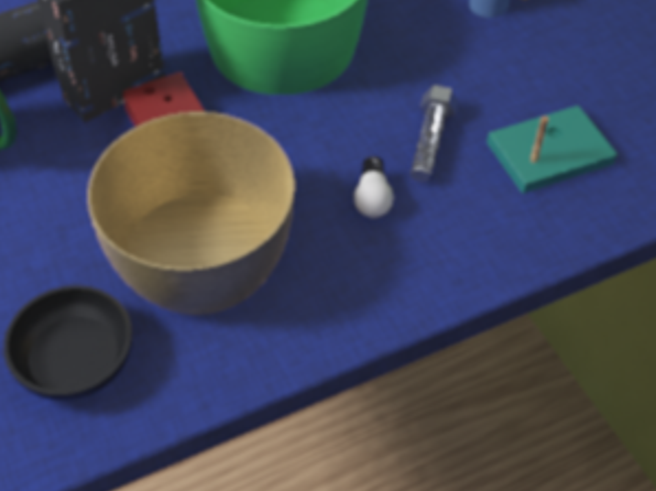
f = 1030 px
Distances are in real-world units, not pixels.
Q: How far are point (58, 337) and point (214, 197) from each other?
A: 16.2 cm
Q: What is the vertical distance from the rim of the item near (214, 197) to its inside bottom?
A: 7.3 cm
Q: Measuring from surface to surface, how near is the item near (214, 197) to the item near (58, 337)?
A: 1.3 cm
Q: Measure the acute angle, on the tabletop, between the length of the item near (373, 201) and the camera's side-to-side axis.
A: 89 deg
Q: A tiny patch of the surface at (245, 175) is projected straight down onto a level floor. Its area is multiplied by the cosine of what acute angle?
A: 75 deg
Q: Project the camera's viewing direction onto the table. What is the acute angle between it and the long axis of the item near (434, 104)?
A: 13 deg
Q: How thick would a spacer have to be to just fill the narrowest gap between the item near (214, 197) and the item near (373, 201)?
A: 5.7 cm
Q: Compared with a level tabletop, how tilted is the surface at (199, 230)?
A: 0 deg
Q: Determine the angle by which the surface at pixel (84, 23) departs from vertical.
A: 0 deg
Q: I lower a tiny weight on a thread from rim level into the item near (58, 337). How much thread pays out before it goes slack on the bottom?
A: 2.1 cm
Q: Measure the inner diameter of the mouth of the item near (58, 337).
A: 7.8 cm
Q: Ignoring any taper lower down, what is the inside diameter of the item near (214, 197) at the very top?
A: 13.6 cm
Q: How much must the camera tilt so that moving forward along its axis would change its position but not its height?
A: 53 deg
